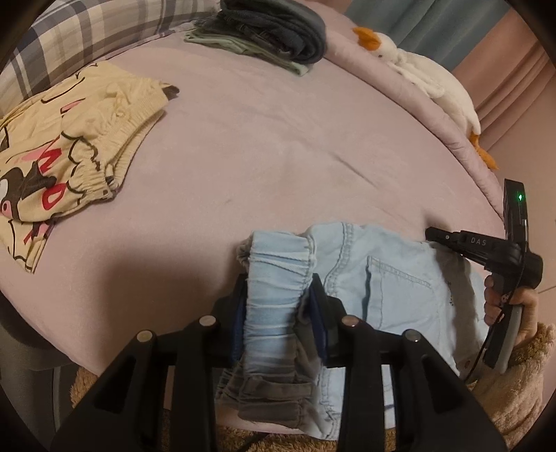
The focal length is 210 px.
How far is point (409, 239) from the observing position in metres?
0.20

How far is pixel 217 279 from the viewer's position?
121 mm

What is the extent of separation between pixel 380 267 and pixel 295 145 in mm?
136

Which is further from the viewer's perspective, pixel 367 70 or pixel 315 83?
pixel 367 70

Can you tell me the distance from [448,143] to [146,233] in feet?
2.56

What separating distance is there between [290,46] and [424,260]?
0.35 m

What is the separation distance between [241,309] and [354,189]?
0.16 m

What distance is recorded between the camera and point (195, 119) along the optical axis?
16.9 cm

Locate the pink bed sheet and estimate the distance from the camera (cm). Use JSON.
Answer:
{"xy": [278, 156], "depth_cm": 18.2}

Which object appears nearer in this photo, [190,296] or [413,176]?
[190,296]

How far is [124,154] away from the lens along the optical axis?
0.12 metres

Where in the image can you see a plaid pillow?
(87,38)

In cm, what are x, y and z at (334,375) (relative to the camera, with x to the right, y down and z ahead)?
(3.8, 10.1, 11.6)

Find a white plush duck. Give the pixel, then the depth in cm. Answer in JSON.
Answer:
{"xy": [431, 76], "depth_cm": 48.5}

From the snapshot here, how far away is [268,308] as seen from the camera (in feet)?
0.32

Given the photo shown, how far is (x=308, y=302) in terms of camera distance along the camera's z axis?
105mm

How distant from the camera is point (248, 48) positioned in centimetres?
26.1

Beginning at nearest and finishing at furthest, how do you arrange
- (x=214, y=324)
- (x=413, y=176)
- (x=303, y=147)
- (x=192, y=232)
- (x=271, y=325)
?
1. (x=214, y=324)
2. (x=271, y=325)
3. (x=192, y=232)
4. (x=303, y=147)
5. (x=413, y=176)

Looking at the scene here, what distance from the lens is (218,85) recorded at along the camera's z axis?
0.20 m

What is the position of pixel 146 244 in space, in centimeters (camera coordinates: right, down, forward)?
(-8.0, 1.1, 11.3)
